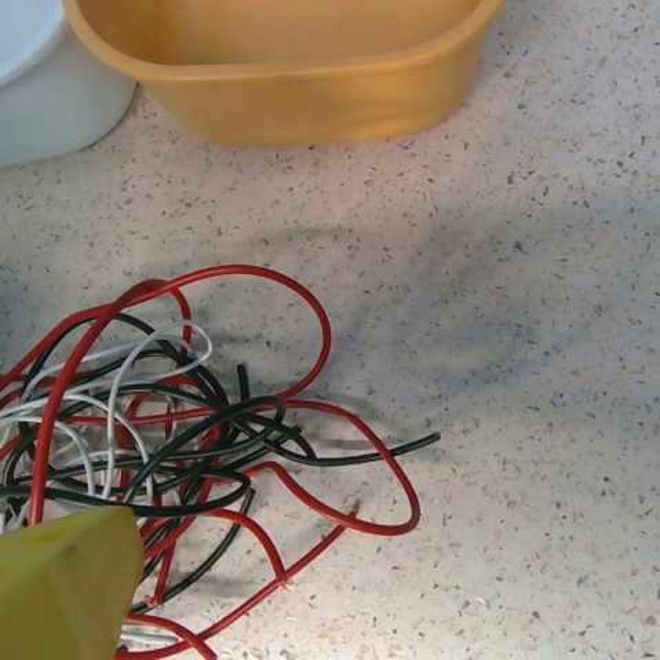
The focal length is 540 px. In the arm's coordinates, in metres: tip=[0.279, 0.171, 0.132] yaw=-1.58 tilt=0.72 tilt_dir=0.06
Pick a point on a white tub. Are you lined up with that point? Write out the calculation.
White tub: pixel (36, 98)
Spot straight below the gripper: (427, 504)
Error right in the picture ~ -0.146 m
Error up in the picture ~ 0.154 m
Picture right, in the arm's axes = (cos(yaw), sin(yaw)) = (cos(-1.58), sin(-1.58)) = (-0.009, -1.000)
Picture up, in the arm's axes = (-sin(yaw), cos(yaw)) = (1.000, -0.009)
Move = error right * picture right + error up * picture up = -0.146 * (-0.009, -1.000) + 0.154 * (1.000, -0.009) = (0.155, 0.145) m
Goal = tip + move = (0.279, 0.171) + (0.155, 0.145) = (0.434, 0.316) m
Distance to move = sqrt(0.155**2 + 0.145**2) = 0.212 m
Lined up (within 0.02 m)? 0.212 >= 0.02, so no
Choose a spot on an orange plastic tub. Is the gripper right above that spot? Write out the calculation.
Orange plastic tub: pixel (248, 70)
Spot straight below the gripper: (427, 504)
Error right in the picture ~ -0.053 m
Error up in the picture ~ 0.141 m
Picture right, in the arm's axes = (cos(yaw), sin(yaw)) = (cos(-1.58), sin(-1.58)) = (-0.009, -1.000)
Picture up, in the arm's axes = (-sin(yaw), cos(yaw)) = (1.000, -0.009)
Move = error right * picture right + error up * picture up = -0.053 * (-0.009, -1.000) + 0.141 * (1.000, -0.009) = (0.141, 0.052) m
Goal = tip + move = (0.279, 0.171) + (0.141, 0.052) = (0.420, 0.223) m
Distance to move = sqrt(0.141**2 + 0.052**2) = 0.150 m
Lined up (within 0.02 m)? 0.150 >= 0.02, so no
